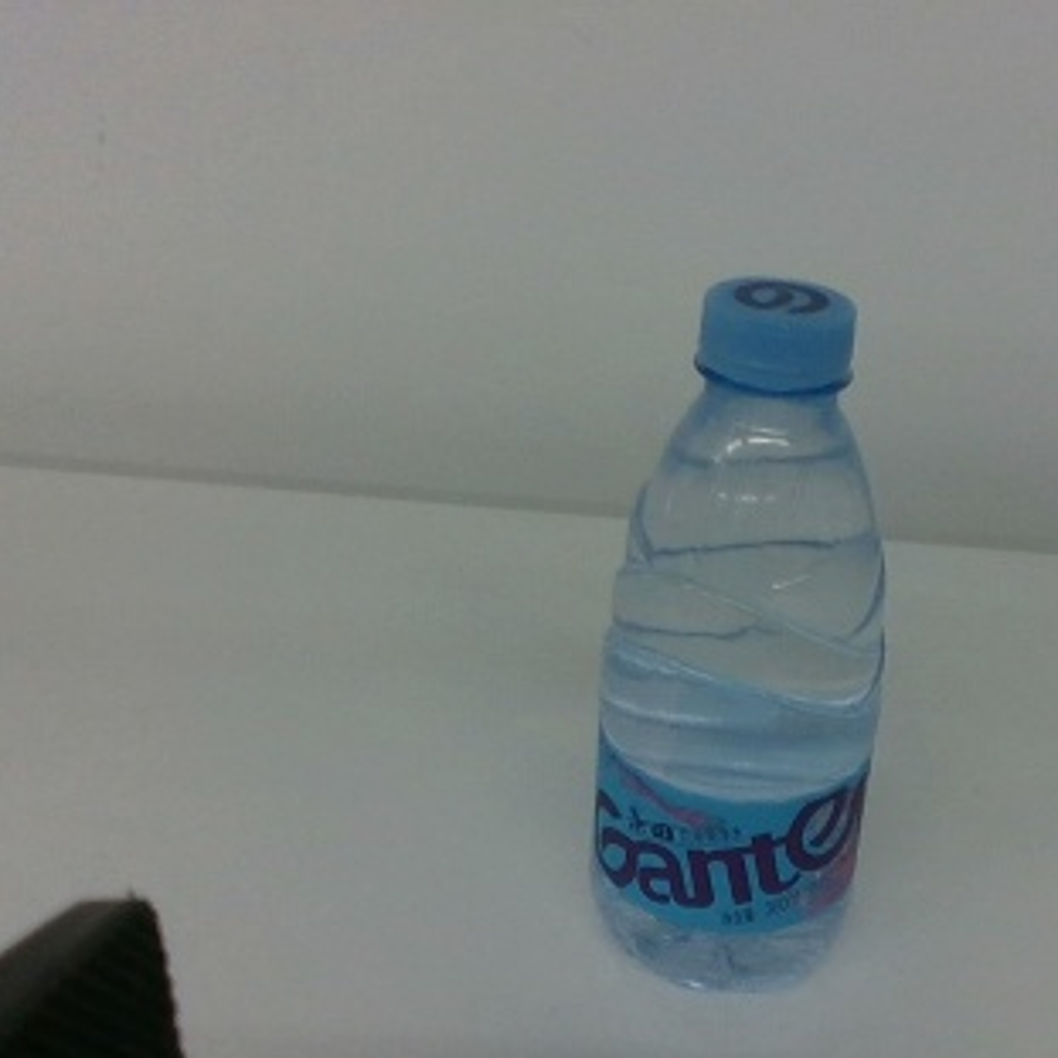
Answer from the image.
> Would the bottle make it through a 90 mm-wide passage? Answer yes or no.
yes
